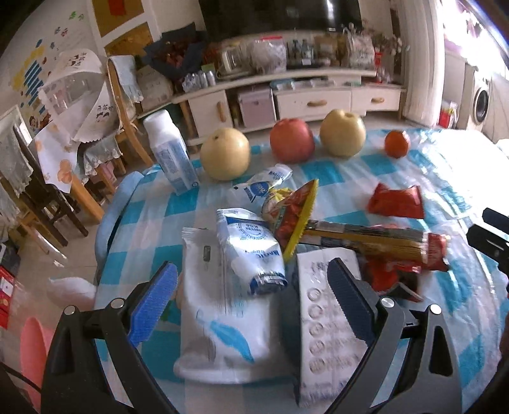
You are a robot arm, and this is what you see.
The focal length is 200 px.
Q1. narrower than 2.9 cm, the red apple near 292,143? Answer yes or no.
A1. no

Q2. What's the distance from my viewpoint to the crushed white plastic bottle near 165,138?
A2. The depth is 24.1 cm.

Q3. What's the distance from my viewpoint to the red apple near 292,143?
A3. That's 27.8 cm.

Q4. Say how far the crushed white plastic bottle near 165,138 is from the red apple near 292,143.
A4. roughly 18.5 cm

